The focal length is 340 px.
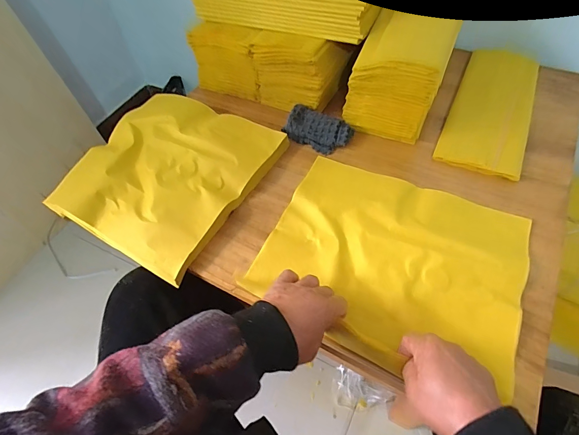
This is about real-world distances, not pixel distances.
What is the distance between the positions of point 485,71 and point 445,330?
0.51 metres

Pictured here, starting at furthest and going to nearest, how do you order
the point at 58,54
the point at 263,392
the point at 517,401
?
the point at 58,54 → the point at 263,392 → the point at 517,401

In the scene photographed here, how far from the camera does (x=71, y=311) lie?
1.00 meters

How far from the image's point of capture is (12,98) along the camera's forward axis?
3.092 feet

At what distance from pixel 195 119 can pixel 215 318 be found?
40.2 cm

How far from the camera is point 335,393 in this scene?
2.529 ft

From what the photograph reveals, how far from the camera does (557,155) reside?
1.724 feet

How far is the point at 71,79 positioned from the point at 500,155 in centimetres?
115.9

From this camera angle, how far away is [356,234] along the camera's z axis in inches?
18.22

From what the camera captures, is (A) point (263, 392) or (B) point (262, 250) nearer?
(B) point (262, 250)

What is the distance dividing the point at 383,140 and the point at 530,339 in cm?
34.4

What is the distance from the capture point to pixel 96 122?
1146 millimetres

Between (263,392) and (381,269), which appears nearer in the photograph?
(381,269)

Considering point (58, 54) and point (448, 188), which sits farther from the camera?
point (58, 54)

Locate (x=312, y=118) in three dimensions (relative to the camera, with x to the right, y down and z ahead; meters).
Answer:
(0.040, -0.169, 0.586)

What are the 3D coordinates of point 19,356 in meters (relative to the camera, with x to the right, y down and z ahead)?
(-0.755, 0.388, 0.961)

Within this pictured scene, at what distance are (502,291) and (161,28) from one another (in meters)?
1.27

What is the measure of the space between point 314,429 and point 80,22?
4.127 ft

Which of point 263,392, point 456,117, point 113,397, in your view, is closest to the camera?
point 113,397

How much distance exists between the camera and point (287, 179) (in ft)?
1.77

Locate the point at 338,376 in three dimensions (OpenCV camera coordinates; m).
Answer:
(0.108, 0.352, 0.765)

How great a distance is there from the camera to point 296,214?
0.50 m

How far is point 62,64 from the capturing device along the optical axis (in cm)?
101.4
